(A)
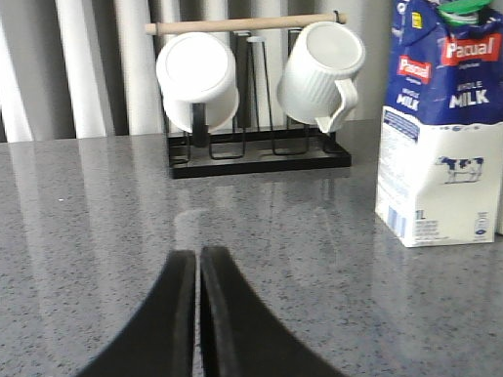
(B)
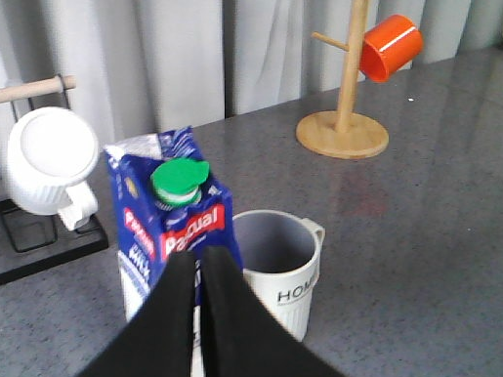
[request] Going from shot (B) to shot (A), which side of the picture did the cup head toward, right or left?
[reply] Right.
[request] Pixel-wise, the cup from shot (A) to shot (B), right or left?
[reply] Left.
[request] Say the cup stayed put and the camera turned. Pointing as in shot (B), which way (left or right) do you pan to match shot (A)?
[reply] Left.
